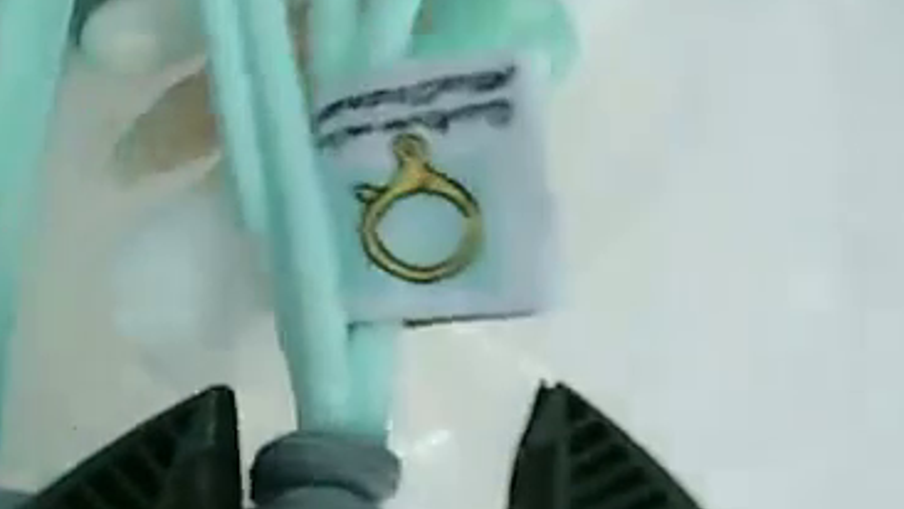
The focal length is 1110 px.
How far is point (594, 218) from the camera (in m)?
0.214
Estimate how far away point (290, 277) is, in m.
0.132
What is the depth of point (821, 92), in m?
0.202
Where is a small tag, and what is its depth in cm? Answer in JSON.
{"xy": [431, 149], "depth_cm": 12.9}
